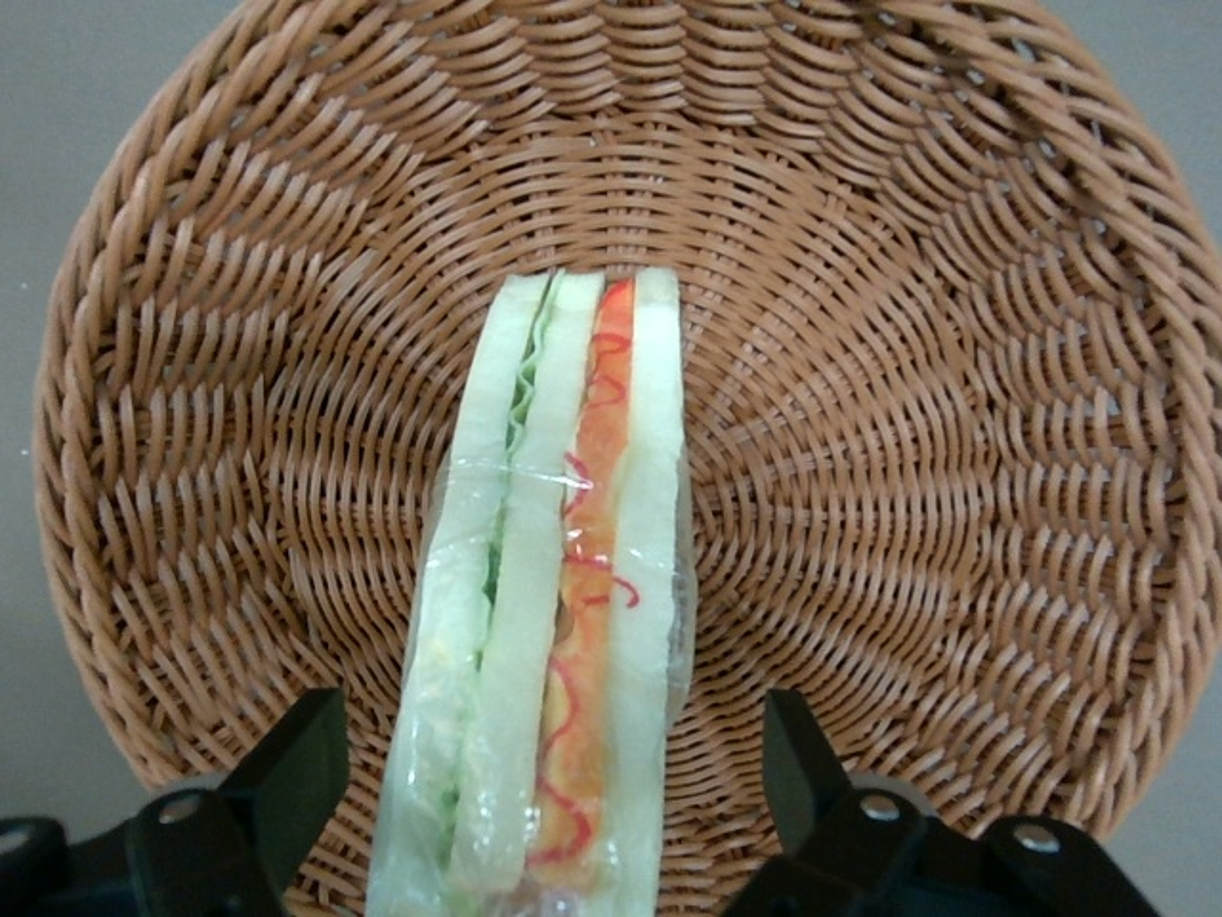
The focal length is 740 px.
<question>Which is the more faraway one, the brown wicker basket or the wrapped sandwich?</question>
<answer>The brown wicker basket</answer>
